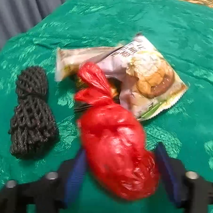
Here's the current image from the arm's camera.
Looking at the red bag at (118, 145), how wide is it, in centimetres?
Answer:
Best guess: 4.6 cm.
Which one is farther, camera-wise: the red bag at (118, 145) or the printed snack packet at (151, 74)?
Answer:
The printed snack packet is more distant.
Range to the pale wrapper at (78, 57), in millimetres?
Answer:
The depth is 145 mm.
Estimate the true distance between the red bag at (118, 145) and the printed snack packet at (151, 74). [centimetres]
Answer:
I get 7.4 cm.
